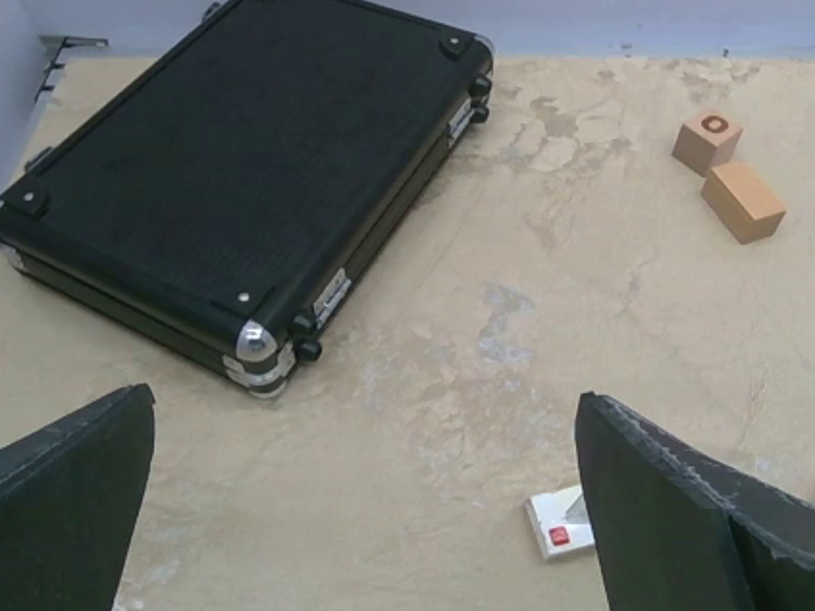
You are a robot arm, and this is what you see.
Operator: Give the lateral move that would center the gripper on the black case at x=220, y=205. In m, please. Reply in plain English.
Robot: The side-to-side move that centers the gripper on the black case at x=220, y=205 is 0.097m left.
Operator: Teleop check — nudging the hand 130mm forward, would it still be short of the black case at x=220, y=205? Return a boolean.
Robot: True
